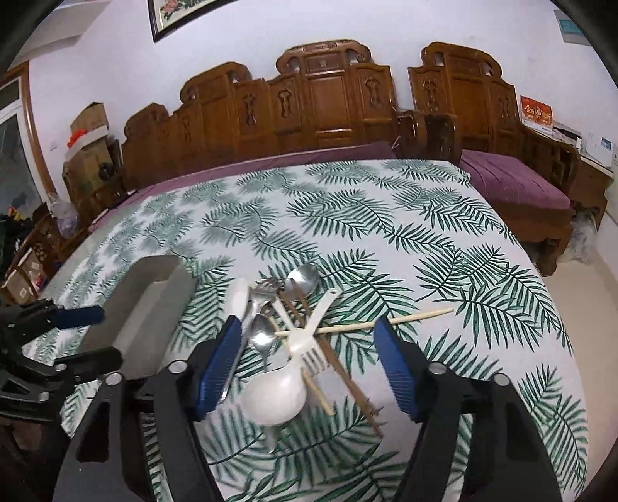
| the spot at pixel (426, 260) z-depth | 29.3 cm |
| dist the spot at pixel (426, 260) to the spot at pixel (245, 119) | 134.2 cm |
| est. distance the spot at pixel (503, 227) to the spot at pixel (247, 224) | 48.3 cm |
| the spot at pixel (247, 104) distance from viewpoint | 115.2 cm |
